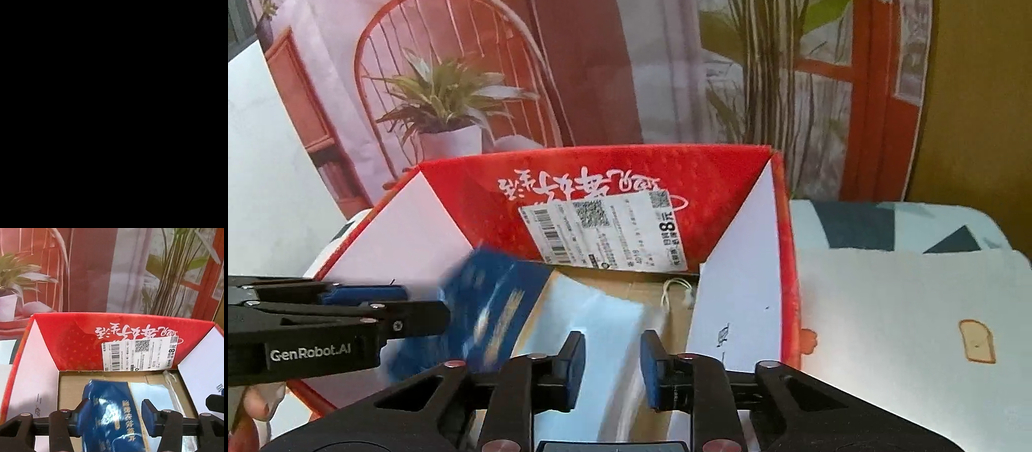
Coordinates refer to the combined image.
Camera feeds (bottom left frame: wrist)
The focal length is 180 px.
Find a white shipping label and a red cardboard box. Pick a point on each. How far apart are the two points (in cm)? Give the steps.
White shipping label: pixel (138, 354), depth ≈ 30.6 cm
Red cardboard box: pixel (118, 319), depth ≈ 25.8 cm
Offset across the image ≈ 6.0 cm
Depth offset = 30.6 − 25.8 = 4.8 cm
Distance = √(offset across the image² + depth offset²) = √(6.0² + 4.8²) = 7.7 cm
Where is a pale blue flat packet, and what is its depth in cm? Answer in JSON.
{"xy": [156, 393], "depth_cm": 30.3}
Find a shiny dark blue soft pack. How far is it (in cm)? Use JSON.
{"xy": [108, 397], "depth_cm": 24.7}
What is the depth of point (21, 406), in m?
0.16
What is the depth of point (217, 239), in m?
0.38
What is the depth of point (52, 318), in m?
0.24
